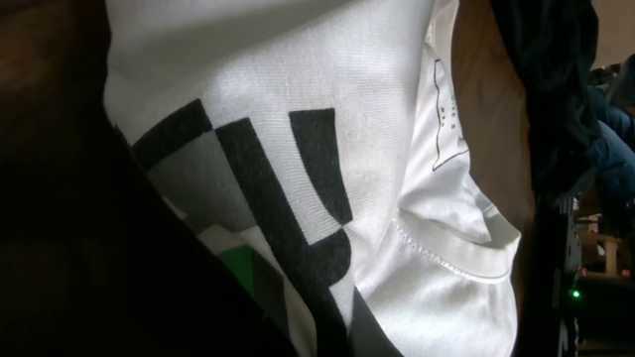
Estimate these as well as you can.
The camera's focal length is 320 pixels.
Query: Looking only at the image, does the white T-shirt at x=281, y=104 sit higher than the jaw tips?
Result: yes
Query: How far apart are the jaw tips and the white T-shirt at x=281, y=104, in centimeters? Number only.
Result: 5.5
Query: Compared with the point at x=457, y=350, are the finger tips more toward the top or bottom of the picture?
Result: top
